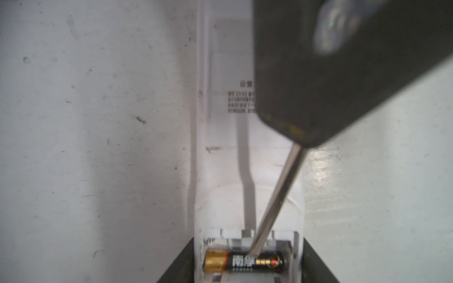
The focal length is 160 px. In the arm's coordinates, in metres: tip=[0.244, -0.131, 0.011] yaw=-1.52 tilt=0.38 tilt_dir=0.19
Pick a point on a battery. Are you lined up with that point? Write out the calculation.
Battery: pixel (222, 260)
Where the gripper would land: (241, 245)
Gap right in the picture ≈ -0.007 m
Gap up in the picture ≈ 0.010 m (measured in the arm's xy plane; from this camera angle, the point appears below the landing spot)
Picture right, in the arm's axes = (cos(yaw), sin(yaw)) = (cos(-1.52), sin(-1.52)) = (0.051, -0.999)
Picture up, in the arm's axes = (-sin(yaw), cos(yaw)) = (0.999, 0.051)
Move = gap right · picture right + gap up · picture up = -0.007 · (0.051, -0.999) + 0.010 · (0.999, 0.051) = (0.010, 0.008) m
Target = tip + move = (0.244, -0.131) + (0.010, 0.008) = (0.254, -0.123) m
Length of the move = √(0.010² + 0.008²) = 0.013 m
Lined up (within 0.02 m)? 0.013 < 0.02, so yes
